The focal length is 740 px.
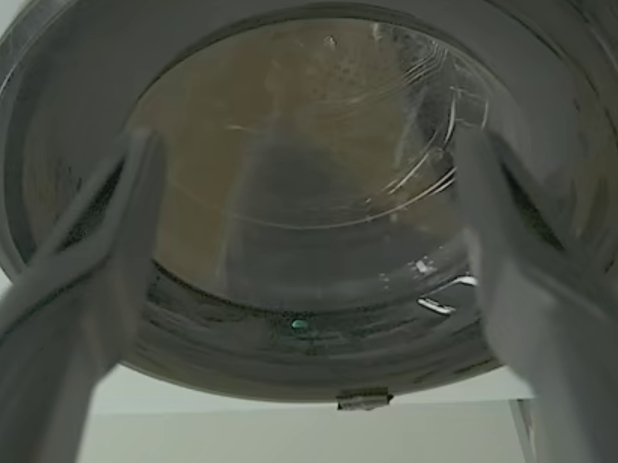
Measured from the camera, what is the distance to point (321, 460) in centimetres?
147.7

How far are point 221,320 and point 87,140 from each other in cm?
22.7

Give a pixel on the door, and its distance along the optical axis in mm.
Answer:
[328, 134], 556 mm

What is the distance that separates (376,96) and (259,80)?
0.292 feet

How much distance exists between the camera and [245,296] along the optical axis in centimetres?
65.8

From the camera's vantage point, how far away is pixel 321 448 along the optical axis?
58.82 inches

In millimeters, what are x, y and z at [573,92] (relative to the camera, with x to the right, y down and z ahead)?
(160, -84, 447)

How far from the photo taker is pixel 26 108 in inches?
16.92

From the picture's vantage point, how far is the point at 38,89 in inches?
16.53

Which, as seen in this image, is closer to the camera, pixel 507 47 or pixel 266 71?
pixel 507 47

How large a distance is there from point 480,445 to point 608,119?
1169mm

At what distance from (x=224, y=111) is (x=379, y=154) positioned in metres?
0.131

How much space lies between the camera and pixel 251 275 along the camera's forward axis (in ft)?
2.138

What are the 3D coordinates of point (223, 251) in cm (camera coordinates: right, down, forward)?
(-7.2, 1.5, 62.7)

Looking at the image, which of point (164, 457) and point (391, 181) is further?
point (164, 457)

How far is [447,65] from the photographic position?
0.498 metres

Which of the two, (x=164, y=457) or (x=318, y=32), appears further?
(x=164, y=457)

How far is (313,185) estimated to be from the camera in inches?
23.35
